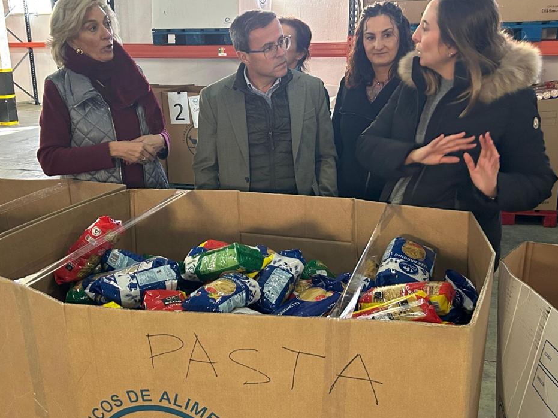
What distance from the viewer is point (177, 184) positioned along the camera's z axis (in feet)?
15.5

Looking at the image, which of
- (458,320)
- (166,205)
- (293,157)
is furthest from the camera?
(293,157)

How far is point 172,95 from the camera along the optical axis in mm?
2950

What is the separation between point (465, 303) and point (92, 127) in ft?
4.62

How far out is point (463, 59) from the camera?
166 cm

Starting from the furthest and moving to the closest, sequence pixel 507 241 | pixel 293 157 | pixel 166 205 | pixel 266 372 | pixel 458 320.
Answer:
1. pixel 507 241
2. pixel 293 157
3. pixel 166 205
4. pixel 458 320
5. pixel 266 372

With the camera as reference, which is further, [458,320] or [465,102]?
[465,102]

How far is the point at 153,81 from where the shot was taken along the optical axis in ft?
17.3

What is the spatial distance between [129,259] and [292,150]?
0.92 meters

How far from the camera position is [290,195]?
139 cm

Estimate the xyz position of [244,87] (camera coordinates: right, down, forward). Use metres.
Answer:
(-0.13, -0.44, 2.04)

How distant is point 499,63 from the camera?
5.38ft

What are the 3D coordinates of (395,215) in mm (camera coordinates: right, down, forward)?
(274, 15, 1337)

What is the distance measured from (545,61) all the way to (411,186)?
132 inches

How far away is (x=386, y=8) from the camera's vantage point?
2376mm

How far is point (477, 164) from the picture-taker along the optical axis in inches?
59.9

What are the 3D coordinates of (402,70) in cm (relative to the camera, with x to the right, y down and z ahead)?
(39, -44, 182)

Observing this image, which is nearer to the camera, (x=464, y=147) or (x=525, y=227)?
(x=464, y=147)

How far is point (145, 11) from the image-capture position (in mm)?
5194

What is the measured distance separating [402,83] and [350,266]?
70 cm

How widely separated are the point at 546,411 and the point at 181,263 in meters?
0.79

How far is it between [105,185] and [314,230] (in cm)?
60

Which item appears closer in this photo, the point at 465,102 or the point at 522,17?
the point at 465,102
